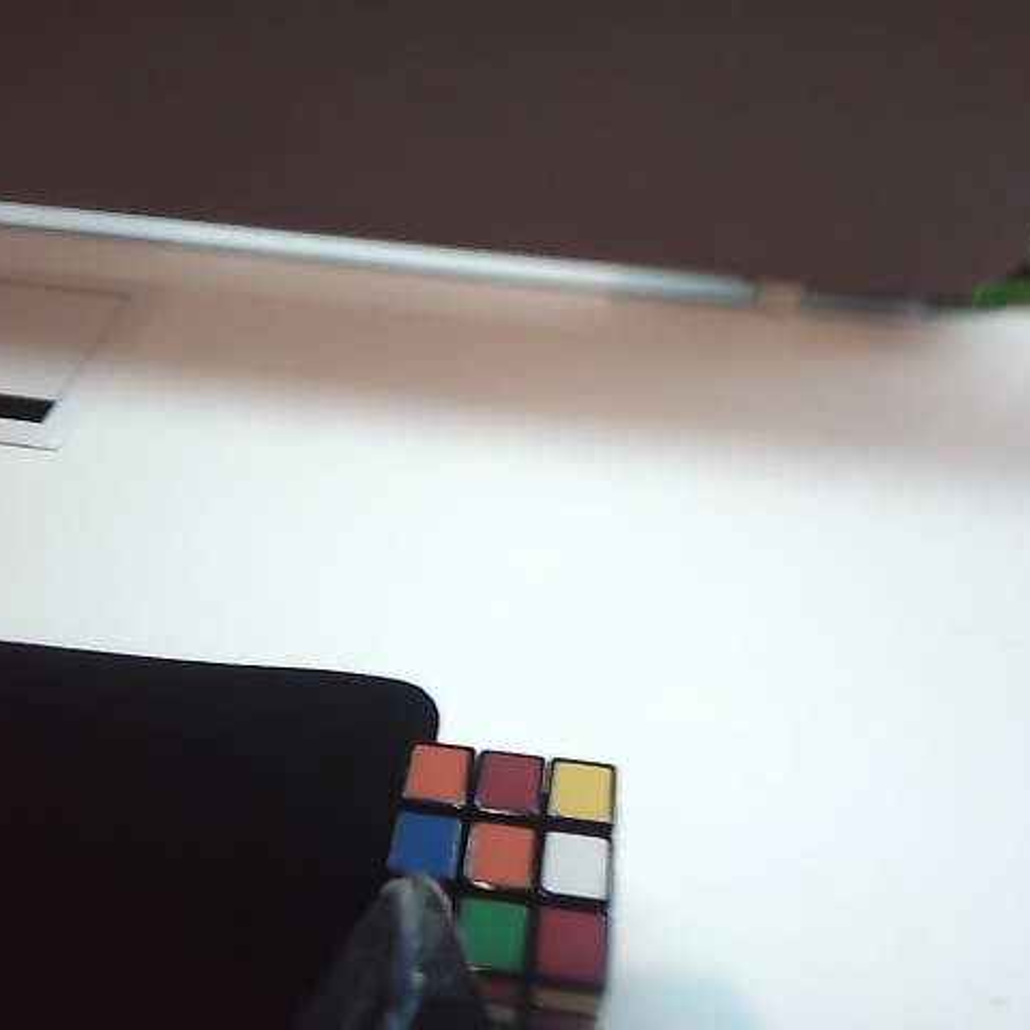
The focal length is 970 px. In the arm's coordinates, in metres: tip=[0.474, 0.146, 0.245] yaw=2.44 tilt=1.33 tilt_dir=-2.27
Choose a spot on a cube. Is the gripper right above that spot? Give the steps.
Cube: pixel (516, 861)
Where the gripper would land: below the image
Offset right in the image ≈ 0.008 m
Offset up in the image ≈ 0.068 m
Image right, in the arm's axes = (cos(yaw), sin(yaw)) = (cos(2.44), sin(2.44)) = (-0.764, 0.645)
Image up, in the arm's axes = (-sin(yaw), cos(yaw)) = (-0.645, -0.764)
Move = offset right × image right + offset up × image up = 0.008 × (-0.764, 0.645) + 0.068 × (-0.645, -0.764) = (-0.050, -0.047) m
Goal = tip + move = (0.474, 0.146) + (-0.050, -0.047) = (0.424, 0.099) m
Length of the move = √((-0.050)² + (-0.047)²) = 0.069 m
Lined up (within 0.02 m)? 0.069 ≥ 0.02, so no
